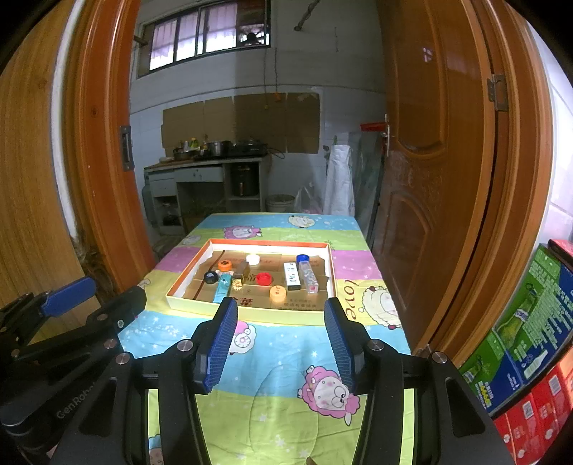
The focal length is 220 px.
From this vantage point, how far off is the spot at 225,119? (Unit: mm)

Approximately 2040 mm.

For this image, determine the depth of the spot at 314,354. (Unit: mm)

About 289 mm from the camera.

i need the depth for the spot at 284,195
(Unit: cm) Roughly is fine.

Approximately 231 cm.

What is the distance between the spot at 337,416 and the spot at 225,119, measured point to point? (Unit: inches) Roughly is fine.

Around 98 in.

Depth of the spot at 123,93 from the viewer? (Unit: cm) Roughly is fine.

Approximately 29 cm.

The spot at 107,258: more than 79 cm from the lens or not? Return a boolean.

false

